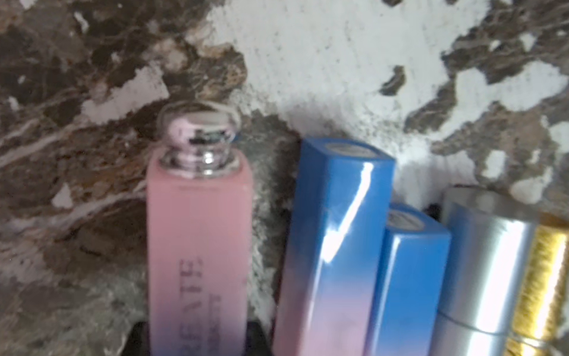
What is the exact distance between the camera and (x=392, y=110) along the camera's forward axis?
0.420ft

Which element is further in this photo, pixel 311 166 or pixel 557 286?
pixel 557 286

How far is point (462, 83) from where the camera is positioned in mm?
133

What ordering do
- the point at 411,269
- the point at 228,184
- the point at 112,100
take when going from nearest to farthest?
the point at 228,184, the point at 112,100, the point at 411,269

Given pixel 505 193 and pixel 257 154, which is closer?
pixel 257 154

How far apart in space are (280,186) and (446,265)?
5.0 cm

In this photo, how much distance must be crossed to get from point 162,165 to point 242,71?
0.046 metres

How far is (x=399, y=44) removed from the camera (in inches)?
4.80

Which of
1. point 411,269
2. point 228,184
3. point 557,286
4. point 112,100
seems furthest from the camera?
point 557,286

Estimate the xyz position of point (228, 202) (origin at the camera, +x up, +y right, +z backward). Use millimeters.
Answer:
(-4, -11, -73)

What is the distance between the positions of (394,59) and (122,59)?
78 mm

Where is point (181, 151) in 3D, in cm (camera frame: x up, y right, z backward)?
(0.4, -1.9, -7.1)

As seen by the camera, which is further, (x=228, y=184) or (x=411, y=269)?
(x=411, y=269)

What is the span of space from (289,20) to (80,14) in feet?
0.183

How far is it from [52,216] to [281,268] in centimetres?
7.0

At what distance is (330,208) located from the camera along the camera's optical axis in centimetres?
10.7

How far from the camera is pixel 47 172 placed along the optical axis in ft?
0.324

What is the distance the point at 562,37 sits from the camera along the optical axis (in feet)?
0.460

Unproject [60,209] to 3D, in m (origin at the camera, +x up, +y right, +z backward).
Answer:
(-0.009, -0.062, -0.103)

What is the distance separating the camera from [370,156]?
0.110 metres

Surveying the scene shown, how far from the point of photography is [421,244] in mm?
121

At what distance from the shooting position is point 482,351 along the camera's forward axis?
0.454ft

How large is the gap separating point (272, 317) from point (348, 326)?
2.7 centimetres
